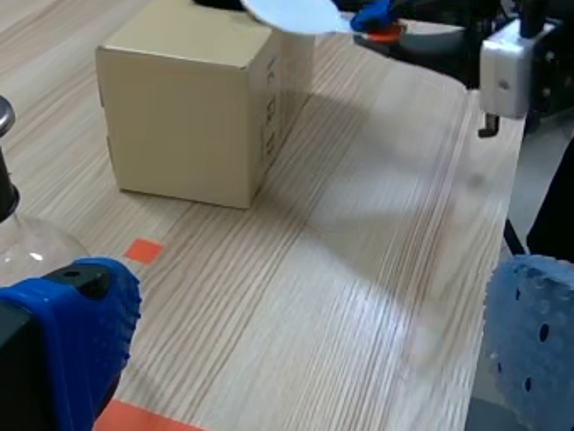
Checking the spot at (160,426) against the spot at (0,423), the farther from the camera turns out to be the spot at (160,426).
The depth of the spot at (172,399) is 31.8 cm.
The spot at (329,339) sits 35.1 cm from the camera.
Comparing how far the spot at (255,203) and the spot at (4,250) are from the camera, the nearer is the spot at (4,250).
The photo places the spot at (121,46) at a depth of 39.8 cm.
